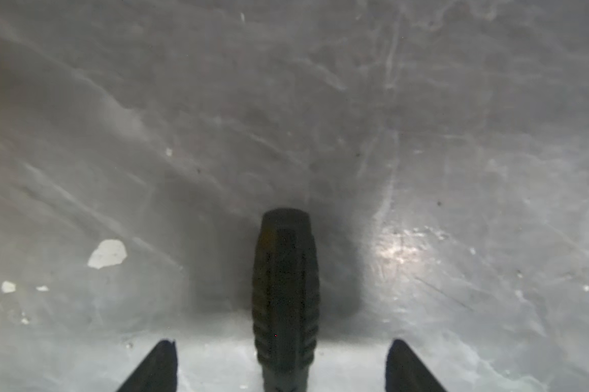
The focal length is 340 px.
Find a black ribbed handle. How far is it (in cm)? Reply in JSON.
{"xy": [287, 271], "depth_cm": 8.9}
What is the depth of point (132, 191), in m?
0.102
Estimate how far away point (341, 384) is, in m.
0.115
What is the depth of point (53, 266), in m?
0.108
